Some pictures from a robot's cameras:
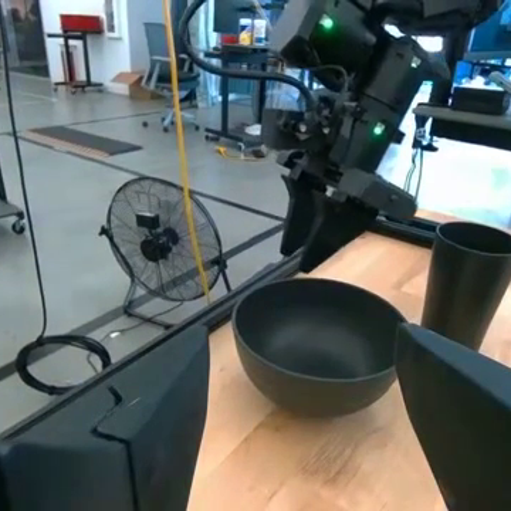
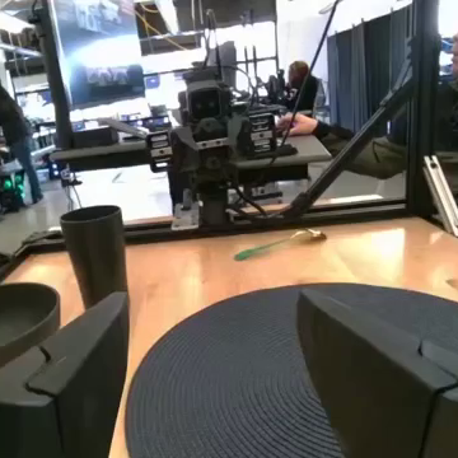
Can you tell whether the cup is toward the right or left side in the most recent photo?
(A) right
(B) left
B
